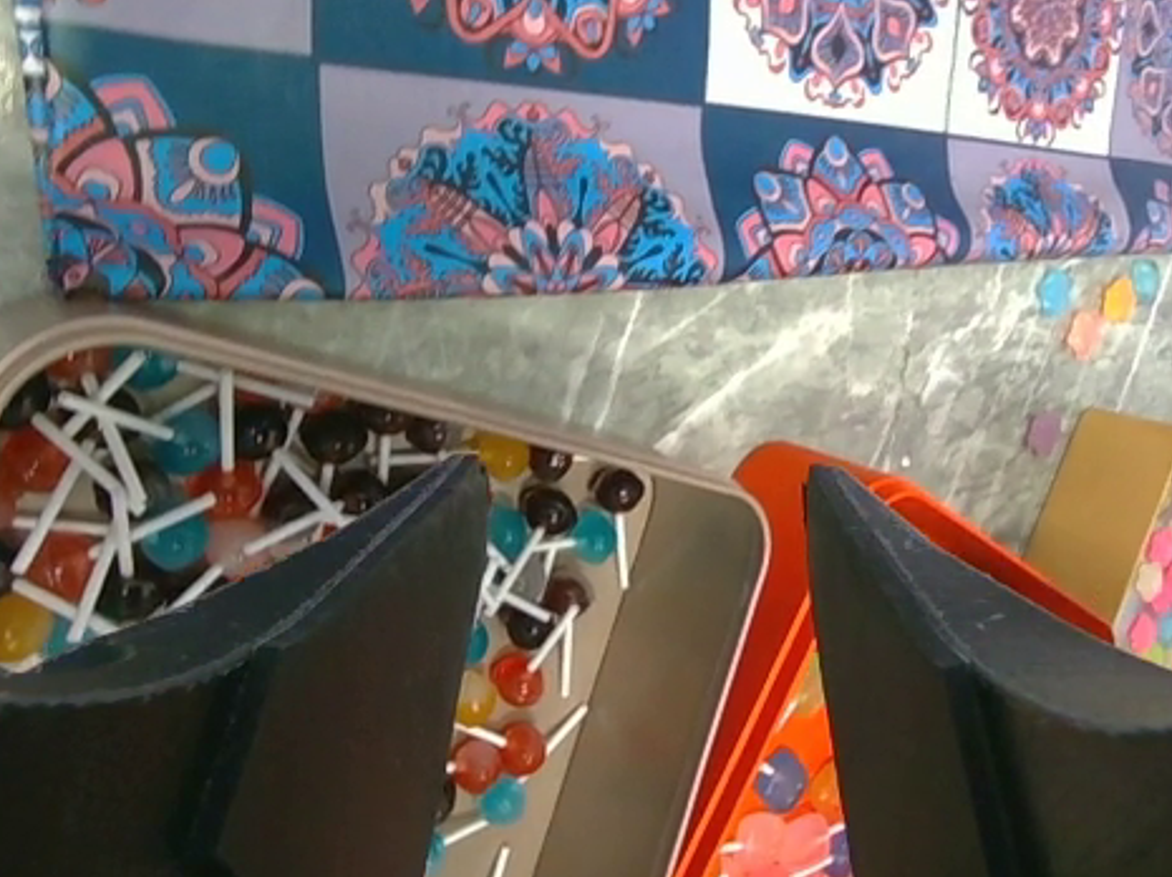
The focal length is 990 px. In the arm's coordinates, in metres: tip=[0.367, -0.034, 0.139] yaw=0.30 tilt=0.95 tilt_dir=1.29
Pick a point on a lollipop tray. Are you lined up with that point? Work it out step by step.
Lollipop tray: at (684, 643)
Going straight down, the gripper lands at: (446, 411)
Offset right in the picture: about 0.082 m
Offset up in the picture: about -0.081 m
Picture right, in the arm's axes = (cos(yaw), sin(yaw)) = (cos(0.30), sin(0.30)) = (0.955, 0.296)
Picture up, in the arm's axes = (-sin(yaw), cos(yaw)) = (-0.296, 0.955)
Move = offset right * picture right + offset up * picture up = 0.082 * (0.955, 0.296) + (-0.081) * (-0.296, 0.955) = (0.102, -0.053) m
Goal = tip + move = (0.367, -0.034) + (0.102, -0.053) = (0.469, -0.087) m
Length of the move = sqrt(0.102^2 + (-0.053)^2) = 0.115 m
Lined up (within 0.02 m)? 0.115 >= 0.02, so no
